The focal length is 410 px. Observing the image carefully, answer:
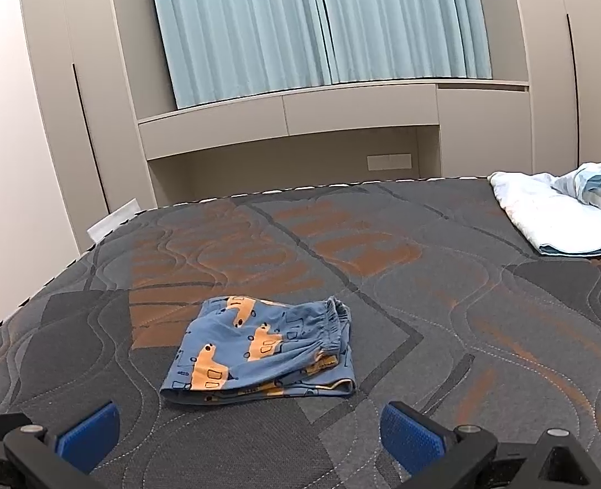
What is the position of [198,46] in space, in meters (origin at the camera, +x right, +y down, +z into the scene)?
(-0.539, -1.147, 2.081)

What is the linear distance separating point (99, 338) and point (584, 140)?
7.120 feet

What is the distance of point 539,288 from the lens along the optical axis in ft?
2.05

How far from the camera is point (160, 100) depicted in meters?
2.07

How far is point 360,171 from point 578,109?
1304 millimetres

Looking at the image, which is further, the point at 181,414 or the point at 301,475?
the point at 181,414

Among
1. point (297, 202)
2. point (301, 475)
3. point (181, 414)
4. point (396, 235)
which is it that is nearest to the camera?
point (301, 475)

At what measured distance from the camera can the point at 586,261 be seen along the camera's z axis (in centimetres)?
69.8

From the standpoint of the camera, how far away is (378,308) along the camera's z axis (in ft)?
2.08

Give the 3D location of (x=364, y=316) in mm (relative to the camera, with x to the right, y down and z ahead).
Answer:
(100, 108, 616)

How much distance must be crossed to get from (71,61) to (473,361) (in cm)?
212.3

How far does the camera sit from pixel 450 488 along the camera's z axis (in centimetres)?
6.2

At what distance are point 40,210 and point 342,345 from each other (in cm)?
187.7

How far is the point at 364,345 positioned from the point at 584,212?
72.6 centimetres

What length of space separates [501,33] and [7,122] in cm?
250.2

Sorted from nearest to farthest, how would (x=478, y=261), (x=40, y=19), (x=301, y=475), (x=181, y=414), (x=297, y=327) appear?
(x=301, y=475) < (x=181, y=414) < (x=297, y=327) < (x=478, y=261) < (x=40, y=19)

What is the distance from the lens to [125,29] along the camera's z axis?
1.70 meters

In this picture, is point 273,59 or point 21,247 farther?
point 273,59

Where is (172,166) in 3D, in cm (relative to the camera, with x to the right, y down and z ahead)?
(-67.7, -43.3, 210.8)

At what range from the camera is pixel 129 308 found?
730mm

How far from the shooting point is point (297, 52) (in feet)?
6.81

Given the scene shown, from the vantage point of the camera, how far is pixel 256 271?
0.82 metres

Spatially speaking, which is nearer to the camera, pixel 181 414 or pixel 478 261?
pixel 181 414
